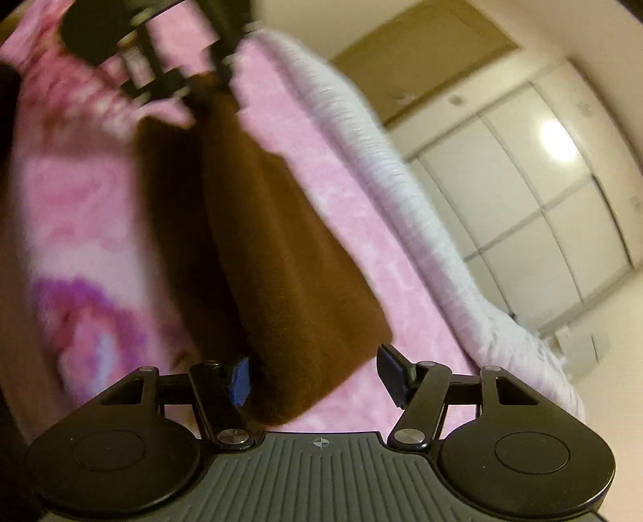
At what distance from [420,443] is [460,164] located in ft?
9.786

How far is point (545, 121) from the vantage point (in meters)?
2.005

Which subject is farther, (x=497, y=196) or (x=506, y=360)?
(x=497, y=196)

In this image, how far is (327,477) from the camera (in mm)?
48

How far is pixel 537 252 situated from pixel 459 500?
3136 mm

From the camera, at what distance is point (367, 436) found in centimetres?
6.1

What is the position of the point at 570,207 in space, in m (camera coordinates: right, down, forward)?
(2.358, -0.742, 2.137)

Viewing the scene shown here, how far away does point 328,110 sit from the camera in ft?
2.893

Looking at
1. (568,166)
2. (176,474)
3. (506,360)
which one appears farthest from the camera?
(568,166)

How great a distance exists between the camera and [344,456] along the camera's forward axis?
0.055 meters

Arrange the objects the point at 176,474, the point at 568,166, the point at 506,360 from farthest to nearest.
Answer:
the point at 568,166 → the point at 506,360 → the point at 176,474

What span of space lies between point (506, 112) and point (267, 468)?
319.4cm

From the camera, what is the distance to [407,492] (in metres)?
0.043

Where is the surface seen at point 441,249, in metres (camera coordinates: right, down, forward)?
(0.365, -0.110, 0.919)

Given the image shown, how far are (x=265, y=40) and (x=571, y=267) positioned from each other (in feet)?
10.314

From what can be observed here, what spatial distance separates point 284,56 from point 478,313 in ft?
3.882

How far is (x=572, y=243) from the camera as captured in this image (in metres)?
2.219

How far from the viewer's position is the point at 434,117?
96.44 inches

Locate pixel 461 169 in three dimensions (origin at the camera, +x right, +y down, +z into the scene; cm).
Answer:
(127.0, -109.4, 250.7)

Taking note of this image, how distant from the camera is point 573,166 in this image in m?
2.006

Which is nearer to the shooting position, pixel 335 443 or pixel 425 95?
pixel 335 443

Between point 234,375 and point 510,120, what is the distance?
3.159 metres

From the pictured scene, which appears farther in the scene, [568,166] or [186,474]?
[568,166]
